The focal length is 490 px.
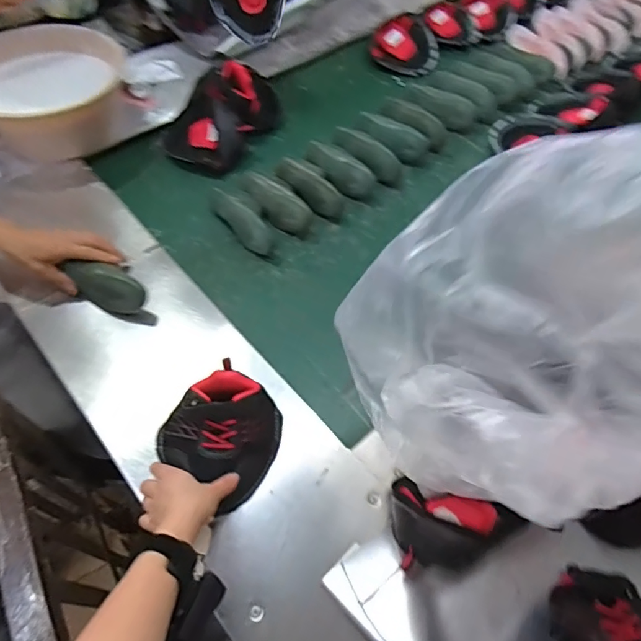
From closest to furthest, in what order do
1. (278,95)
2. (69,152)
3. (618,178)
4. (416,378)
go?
(618,178) → (416,378) → (69,152) → (278,95)

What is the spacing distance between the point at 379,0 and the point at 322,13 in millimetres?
205

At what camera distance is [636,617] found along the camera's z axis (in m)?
0.490

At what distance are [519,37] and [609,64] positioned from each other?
240 millimetres

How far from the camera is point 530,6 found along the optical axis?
1.347 meters

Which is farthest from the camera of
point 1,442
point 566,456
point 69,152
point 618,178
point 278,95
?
point 278,95

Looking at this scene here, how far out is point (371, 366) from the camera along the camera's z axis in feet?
1.580

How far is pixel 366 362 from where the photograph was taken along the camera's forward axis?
1.588ft

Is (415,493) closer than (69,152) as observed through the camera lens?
Yes

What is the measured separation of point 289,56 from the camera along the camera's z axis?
1.200m

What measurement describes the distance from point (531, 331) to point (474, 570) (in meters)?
0.370

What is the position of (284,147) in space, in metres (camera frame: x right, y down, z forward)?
(-0.077, -0.374, 1.060)

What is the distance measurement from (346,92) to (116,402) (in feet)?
2.913

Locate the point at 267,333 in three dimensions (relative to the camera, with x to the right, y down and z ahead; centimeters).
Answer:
(-8.6, 2.1, 80.0)

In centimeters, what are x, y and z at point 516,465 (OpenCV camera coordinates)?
(14.2, 10.5, 35.6)

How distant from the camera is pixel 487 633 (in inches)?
21.58

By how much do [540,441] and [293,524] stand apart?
0.356 metres

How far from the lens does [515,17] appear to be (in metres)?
1.332

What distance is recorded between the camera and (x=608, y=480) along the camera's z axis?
0.350 metres

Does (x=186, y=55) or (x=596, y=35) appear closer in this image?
(x=186, y=55)

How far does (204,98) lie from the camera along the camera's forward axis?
3.271 ft

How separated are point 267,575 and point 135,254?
0.564 meters

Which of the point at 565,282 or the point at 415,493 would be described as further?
the point at 415,493
